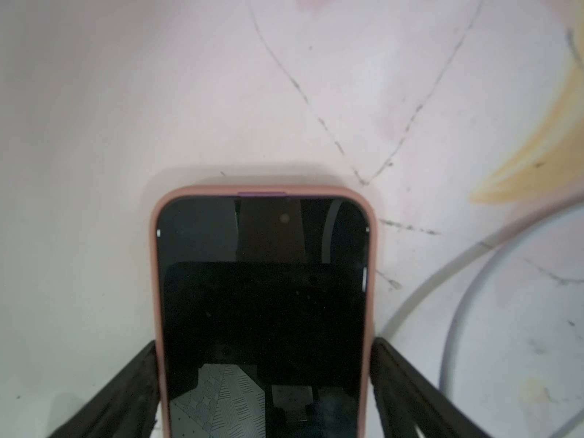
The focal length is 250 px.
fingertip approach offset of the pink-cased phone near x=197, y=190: 1cm
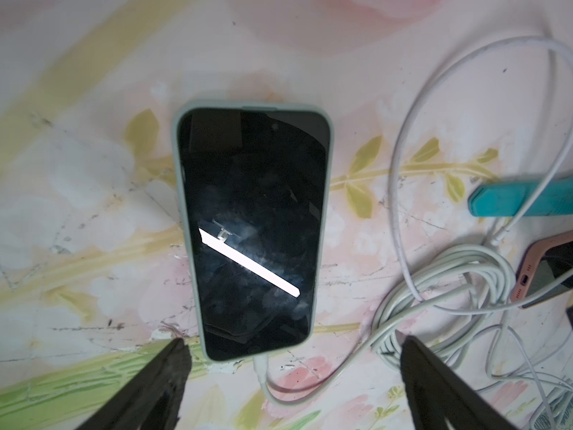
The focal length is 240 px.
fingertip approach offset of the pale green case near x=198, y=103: 5cm
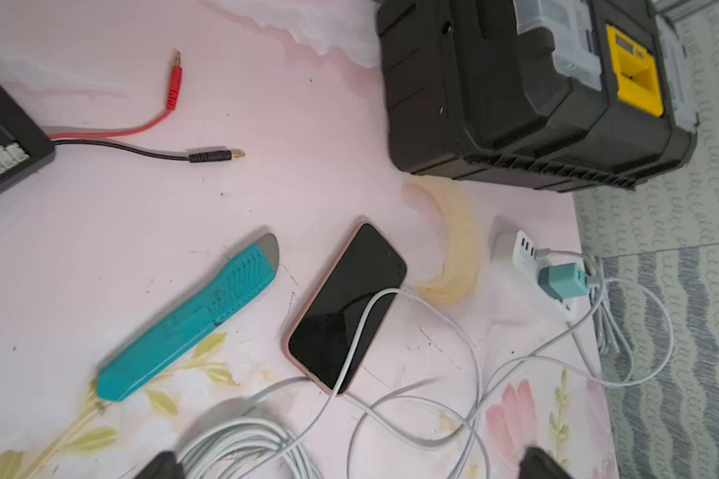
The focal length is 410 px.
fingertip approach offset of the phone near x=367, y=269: 28cm
